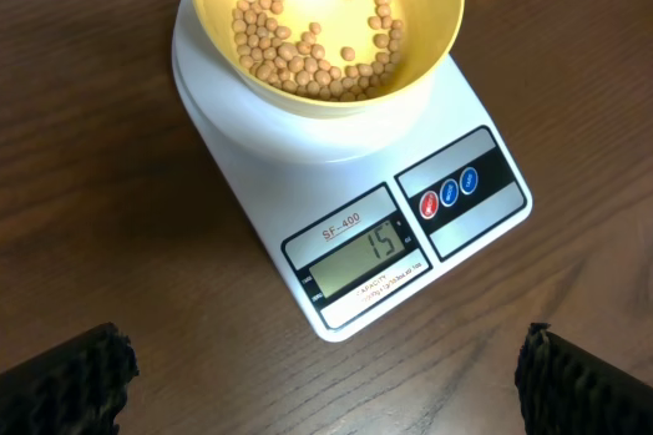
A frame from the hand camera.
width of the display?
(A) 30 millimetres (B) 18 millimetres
B
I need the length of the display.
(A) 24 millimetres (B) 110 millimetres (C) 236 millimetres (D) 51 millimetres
D
